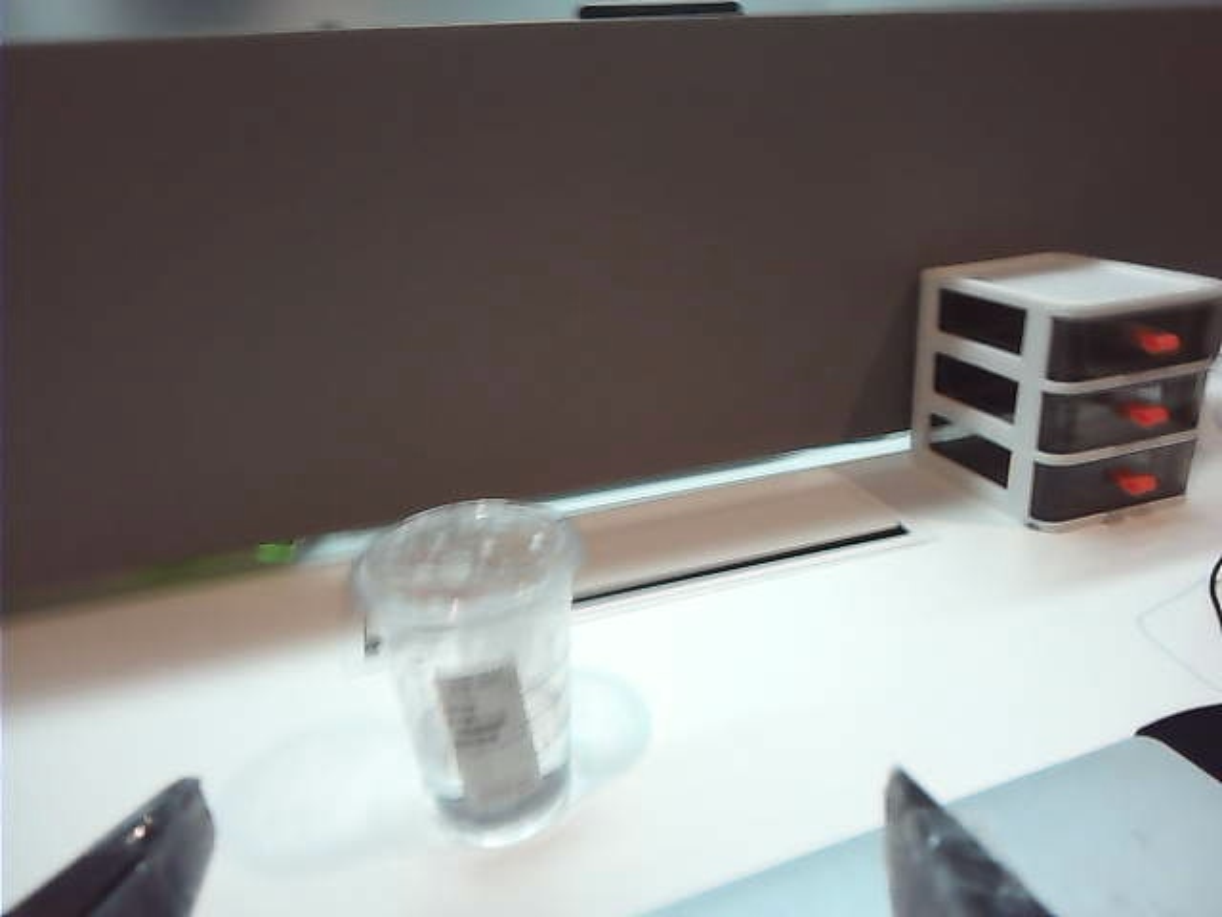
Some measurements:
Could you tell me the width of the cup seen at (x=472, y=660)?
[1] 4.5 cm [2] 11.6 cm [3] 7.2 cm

3

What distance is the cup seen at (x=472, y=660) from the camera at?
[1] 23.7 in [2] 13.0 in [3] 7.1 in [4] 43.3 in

2

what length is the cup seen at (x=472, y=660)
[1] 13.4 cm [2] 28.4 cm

1

